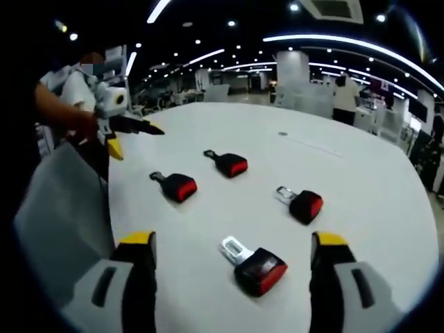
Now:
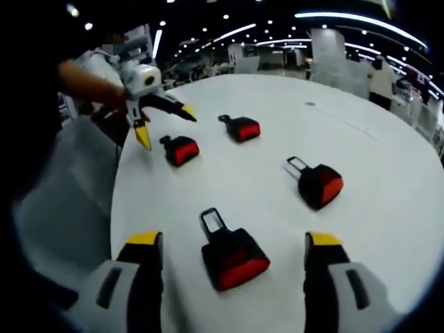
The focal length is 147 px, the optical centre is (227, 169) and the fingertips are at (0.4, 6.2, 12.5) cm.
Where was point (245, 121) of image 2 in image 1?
[233, 158]
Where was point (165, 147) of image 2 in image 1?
[160, 184]
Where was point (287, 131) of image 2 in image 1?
[269, 163]
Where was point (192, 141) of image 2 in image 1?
[190, 180]
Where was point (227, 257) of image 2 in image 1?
[258, 270]
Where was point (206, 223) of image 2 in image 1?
[227, 249]
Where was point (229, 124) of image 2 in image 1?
[217, 160]
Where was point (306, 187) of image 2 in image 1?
[297, 209]
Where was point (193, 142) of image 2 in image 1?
[191, 180]
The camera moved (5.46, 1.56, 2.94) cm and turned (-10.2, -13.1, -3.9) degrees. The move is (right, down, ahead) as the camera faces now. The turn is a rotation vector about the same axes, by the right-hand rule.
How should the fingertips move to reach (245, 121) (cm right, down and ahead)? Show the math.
Match in image 1: (233, 158)
Lens distortion: small
Without the rotation = (233, 158) rotated by (10.2, 13.1, 3.9) degrees = (270, 132)
Disparity in x = 270 - 245 = 25 px
Pixels from centre = 270 - 227 = 43 px
Depth = (focal length × move right - pixels from centre × move ahead) / disparity = (147 × 5.46 - 43 × 2.94) / 25 = (802.62 - 126.42) / 25 = 676.2 / 25 = 27.0 cm
Right of the camera ≈ 3.4 cm
Down from the camera ≈ -9.3 cm
Offset = (right, down, depth) - fingertips = (3.4, -9.3, 27.0) - (0.4, 6.2, 12.5) = (3.0, -15.5, 14.5) cm
Would closing now pinch that exact spot? no
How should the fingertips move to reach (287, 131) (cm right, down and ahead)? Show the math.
Match in image 1: (269, 163)
Lens distortion: too large to triangulate
Depth ≈ 28.1 cm
Right of the camera ≈ 12.5 cm
Down from the camera ≈ -8.0 cm
Offset = (right, down, depth) - fingertips = (12.5, -8.0, 28.1) - (0.4, 6.2, 12.5) = (12.1, -14.2, 15.6) cm
Would closing now pinch that exact spot? no
